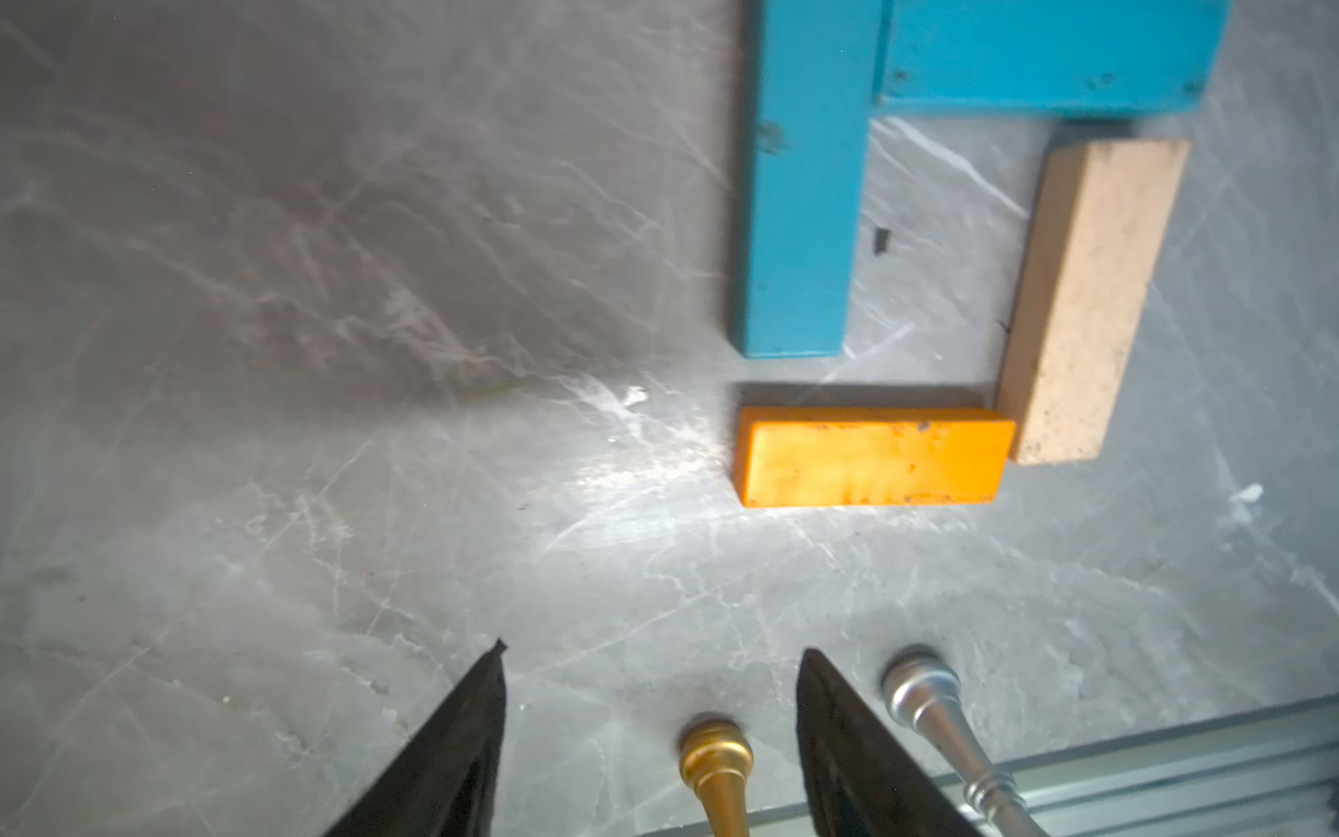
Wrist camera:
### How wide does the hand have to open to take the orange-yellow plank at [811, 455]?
30 mm

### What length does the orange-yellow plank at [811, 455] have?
90 mm

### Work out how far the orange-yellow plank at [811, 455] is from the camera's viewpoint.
146 mm

